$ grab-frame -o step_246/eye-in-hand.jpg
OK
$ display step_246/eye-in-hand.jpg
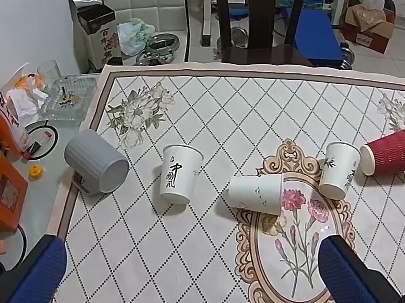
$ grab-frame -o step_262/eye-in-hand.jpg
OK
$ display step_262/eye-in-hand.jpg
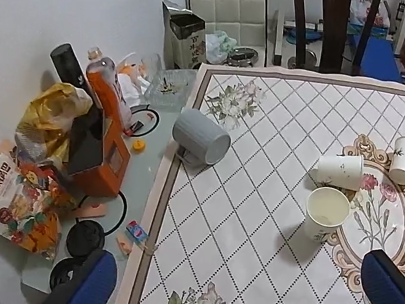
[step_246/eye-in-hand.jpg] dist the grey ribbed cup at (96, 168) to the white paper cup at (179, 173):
144 millimeters
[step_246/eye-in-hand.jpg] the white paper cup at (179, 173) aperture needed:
61 millimeters
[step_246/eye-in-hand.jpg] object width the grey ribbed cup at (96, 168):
124 millimeters
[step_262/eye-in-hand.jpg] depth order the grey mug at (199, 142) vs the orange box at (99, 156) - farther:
the grey mug
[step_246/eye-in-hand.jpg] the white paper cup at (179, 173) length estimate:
104 millimeters
